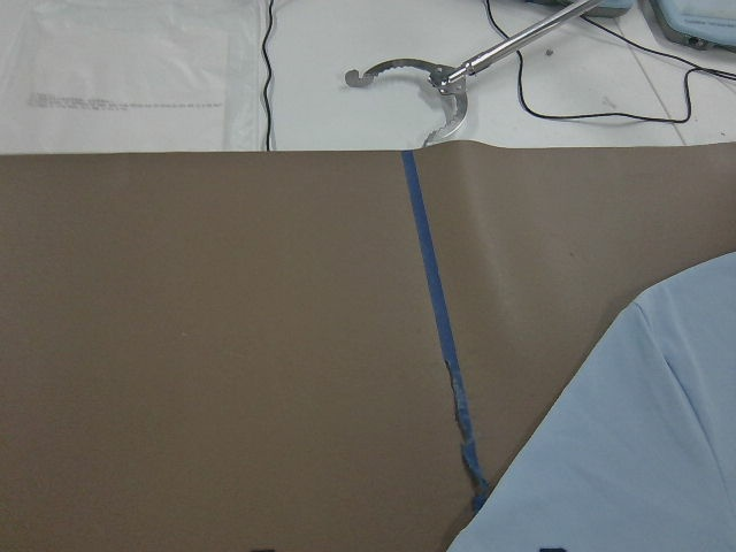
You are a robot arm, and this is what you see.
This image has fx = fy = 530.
Do you think pixel [645, 354] or pixel [160, 385] is closer to the camera? Answer: pixel [160, 385]
Do you think pixel [365, 192] or pixel [513, 33] is closer to the camera? Answer: pixel [365, 192]
Give me the depth of pixel [281, 370]. In metres, please. Just the number. Answer: 0.357
Where along the depth axis is pixel [513, 334], counting from the camera (metres)? Just the number. Answer: 0.394
How far are pixel [513, 33] and pixel [645, 354] from each other (metres)? Just the number. Answer: 0.541
Let me know the depth of pixel [476, 390]. In metres, please. Just the number. Answer: 0.368
How much distance lies between pixel [160, 385] and pixel [365, 192], point to point (metres)? Just the number. Answer: 0.216
